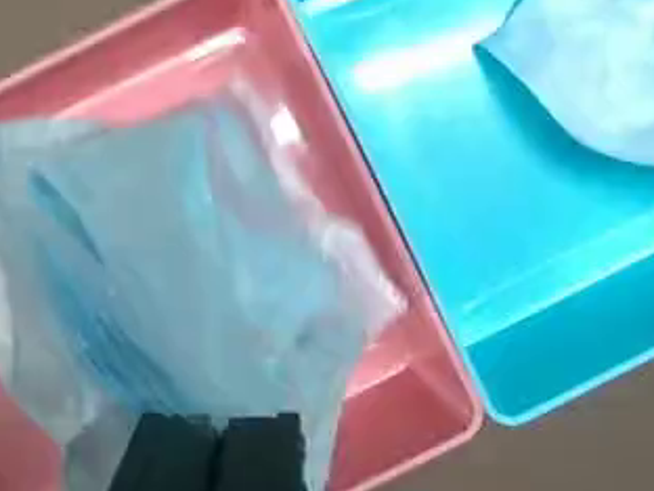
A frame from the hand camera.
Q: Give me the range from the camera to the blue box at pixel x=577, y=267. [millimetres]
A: 483 millimetres
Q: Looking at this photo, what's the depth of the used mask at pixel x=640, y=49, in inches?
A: 18.3 inches
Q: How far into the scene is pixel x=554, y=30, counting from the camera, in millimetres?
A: 451 millimetres
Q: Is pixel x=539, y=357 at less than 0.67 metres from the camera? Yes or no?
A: yes
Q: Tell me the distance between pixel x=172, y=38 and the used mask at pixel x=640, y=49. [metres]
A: 0.262 metres
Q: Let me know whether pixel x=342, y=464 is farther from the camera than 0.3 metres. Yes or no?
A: yes
